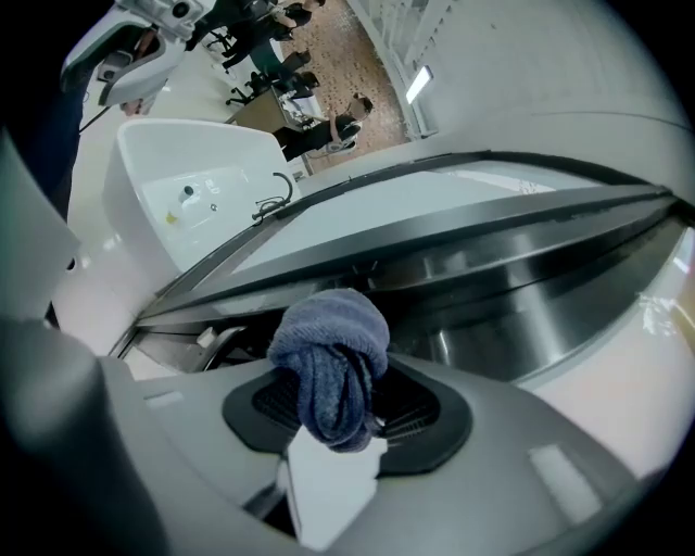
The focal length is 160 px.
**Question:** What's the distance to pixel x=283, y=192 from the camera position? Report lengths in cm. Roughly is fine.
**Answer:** 145 cm.

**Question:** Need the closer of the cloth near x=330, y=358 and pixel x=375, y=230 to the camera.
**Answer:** The cloth near x=330, y=358.

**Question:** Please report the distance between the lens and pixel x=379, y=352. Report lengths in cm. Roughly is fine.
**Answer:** 9 cm.

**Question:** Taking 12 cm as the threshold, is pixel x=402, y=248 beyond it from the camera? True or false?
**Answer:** True.

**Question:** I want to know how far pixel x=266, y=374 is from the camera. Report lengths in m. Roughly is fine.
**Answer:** 0.07 m.

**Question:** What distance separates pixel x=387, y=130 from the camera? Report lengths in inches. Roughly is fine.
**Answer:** 110 in.

